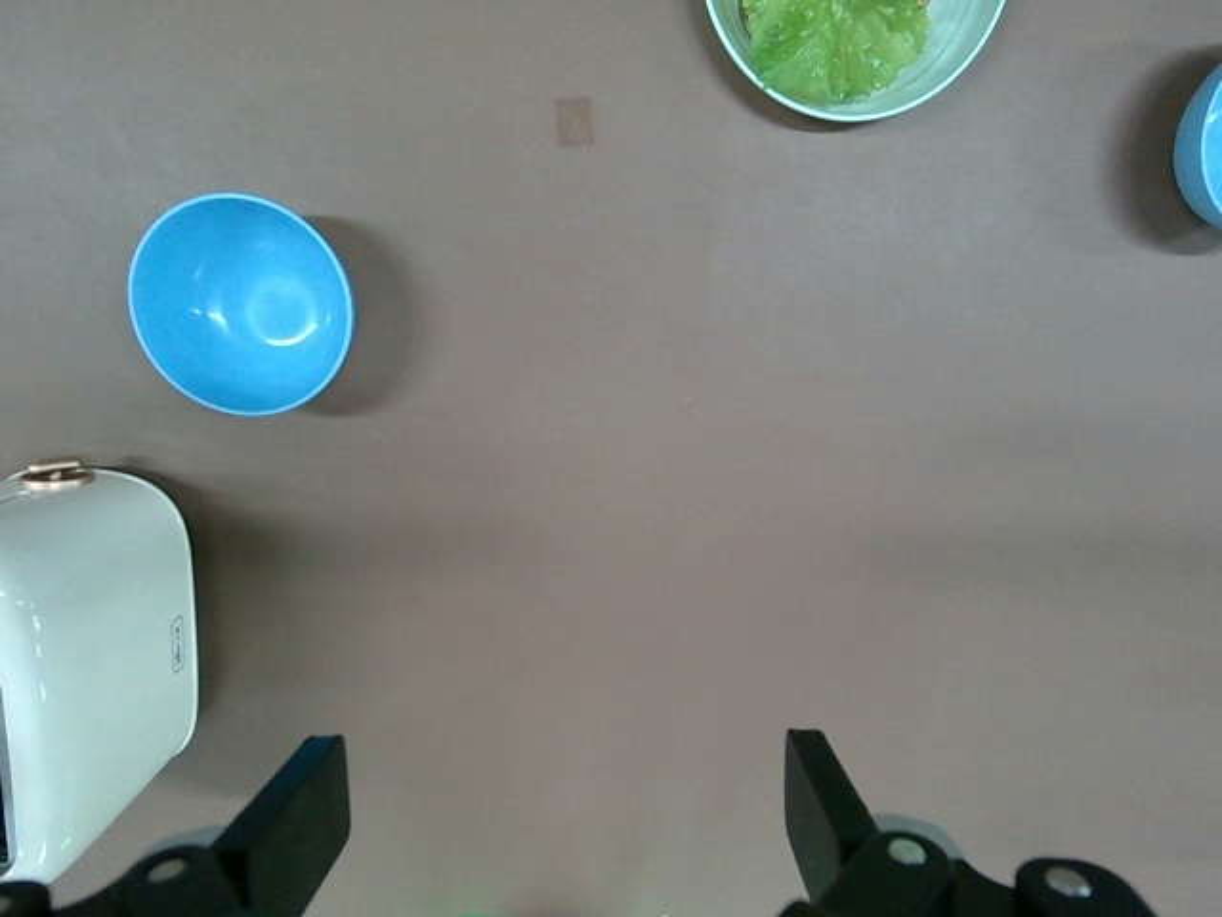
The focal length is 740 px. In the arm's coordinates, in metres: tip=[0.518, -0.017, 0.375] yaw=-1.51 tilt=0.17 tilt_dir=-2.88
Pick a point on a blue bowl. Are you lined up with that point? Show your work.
Blue bowl: at (239, 295)
Going straight down, the gripper lands at: (584, 418)
Offset right in the image ≈ -0.229 m
Offset up in the image ≈ 0.092 m
Image right, in the arm's axes = (cos(yaw), sin(yaw)) = (cos(-1.51), sin(-1.51)) = (0.061, -0.998)
Image up, in the arm's axes = (-sin(yaw), cos(yaw)) = (0.998, 0.061)
Move = offset right · image right + offset up · image up = -0.229 · (0.061, -0.998) + 0.092 · (0.998, 0.061) = (0.078, 0.234) m
Target = tip + move = (0.518, -0.017) + (0.078, 0.234) = (0.596, 0.217) m
Length of the move = √(0.078² + 0.234²) = 0.247 m
Lined up (within 0.02 m)? 0.247 ≥ 0.02, so no
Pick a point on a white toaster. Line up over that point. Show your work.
White toaster: at (100, 673)
Going straight down, the gripper lands at: (584, 418)
Offset right in the image ≈ -0.293 m
Offset up in the image ≈ -0.124 m
Image right, in the arm's axes = (cos(yaw), sin(yaw)) = (cos(-1.51), sin(-1.51)) = (0.061, -0.998)
Image up, in the arm's axes = (-sin(yaw), cos(yaw)) = (0.998, 0.061)
Move = offset right · image right + offset up · image up = -0.293 · (0.061, -0.998) + (-0.124) · (0.998, 0.061) = (-0.142, 0.285) m
Target = tip + move = (0.518, -0.017) + (-0.142, 0.285) = (0.376, 0.268) m
Length of the move = √((-0.142)² + 0.285²) = 0.318 m
Lined up before moving (within 0.02 m)? 0.318 ≥ 0.02, so no
